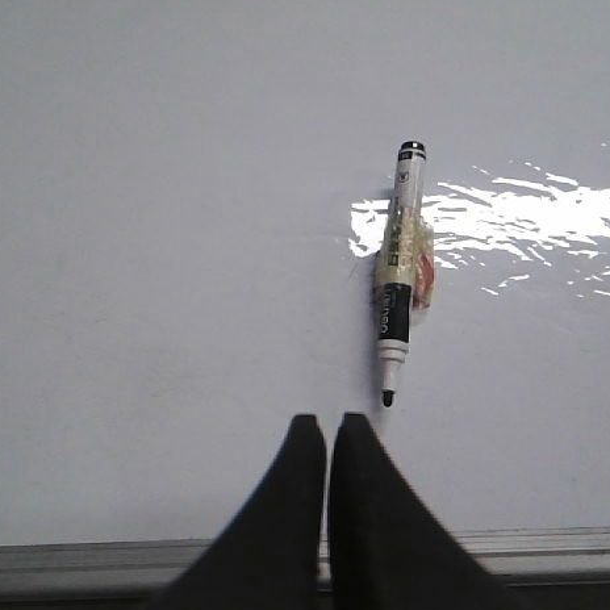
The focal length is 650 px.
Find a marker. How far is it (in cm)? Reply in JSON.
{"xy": [401, 239], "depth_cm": 31.3}
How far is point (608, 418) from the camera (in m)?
0.306
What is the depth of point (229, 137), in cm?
36.7
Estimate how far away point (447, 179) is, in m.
0.358
